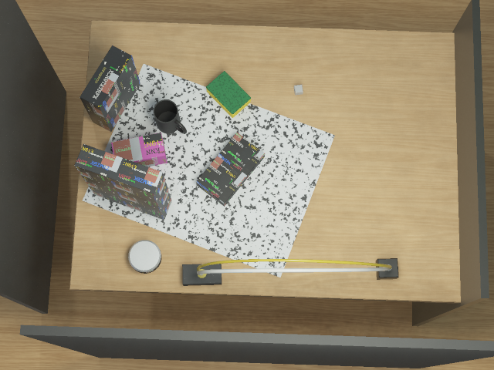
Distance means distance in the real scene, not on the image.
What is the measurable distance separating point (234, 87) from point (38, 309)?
99.5cm

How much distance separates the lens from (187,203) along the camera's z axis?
2.359 metres

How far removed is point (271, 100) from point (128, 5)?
3.308ft

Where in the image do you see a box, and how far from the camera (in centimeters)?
(110, 89), 221.3 centimeters

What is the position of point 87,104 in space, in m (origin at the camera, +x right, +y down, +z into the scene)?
(-0.405, -0.205, 2.237)

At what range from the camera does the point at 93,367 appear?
9.506ft

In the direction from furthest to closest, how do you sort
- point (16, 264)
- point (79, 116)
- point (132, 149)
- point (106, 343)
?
1. point (79, 116)
2. point (16, 264)
3. point (132, 149)
4. point (106, 343)

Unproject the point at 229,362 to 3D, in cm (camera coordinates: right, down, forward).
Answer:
(-5.7, 58.7, 290.6)

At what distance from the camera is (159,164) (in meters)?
2.383

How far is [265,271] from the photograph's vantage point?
6.818 ft

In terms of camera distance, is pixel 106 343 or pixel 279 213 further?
pixel 279 213

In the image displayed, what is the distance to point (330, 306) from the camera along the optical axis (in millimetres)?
2954

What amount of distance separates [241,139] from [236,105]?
99 mm

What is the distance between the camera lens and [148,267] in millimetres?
2285

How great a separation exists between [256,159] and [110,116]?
403 mm

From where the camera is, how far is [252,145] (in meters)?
2.359

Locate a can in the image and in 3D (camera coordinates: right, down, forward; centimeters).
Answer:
(144,257), at (-26.6, 18.8, 229.1)

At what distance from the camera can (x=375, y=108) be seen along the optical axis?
2.431 meters

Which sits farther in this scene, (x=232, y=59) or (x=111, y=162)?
(x=232, y=59)
